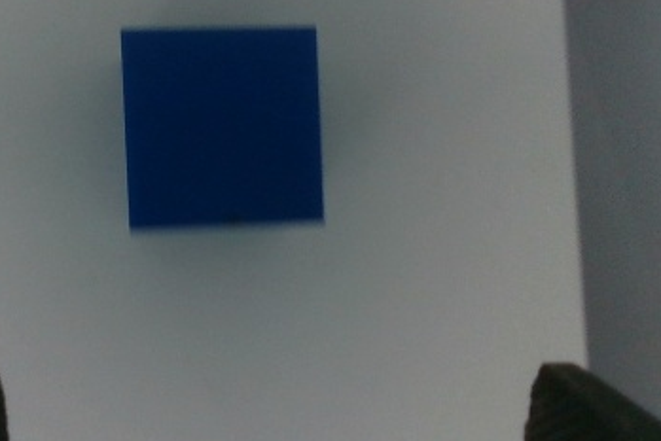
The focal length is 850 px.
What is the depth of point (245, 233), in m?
0.268
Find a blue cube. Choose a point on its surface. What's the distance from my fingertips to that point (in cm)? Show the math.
Where the fingertips would meet: pixel (261, 428), depth ≈ 11.9 cm
Blue cube: pixel (222, 127), depth ≈ 22.0 cm
Ahead = object depth - fingertip depth = 22.0 - 11.9 = 10.1 cm
Right of the fingertips ≈ -0.4 cm
Down from the fingertips ≈ -5.0 cm
Distance = √(ahead² + right² + down²) = √(10.1² + (-0.4)² + (-5.0)²) = 11.3 cm
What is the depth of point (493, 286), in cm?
27.6
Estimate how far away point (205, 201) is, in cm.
22.3
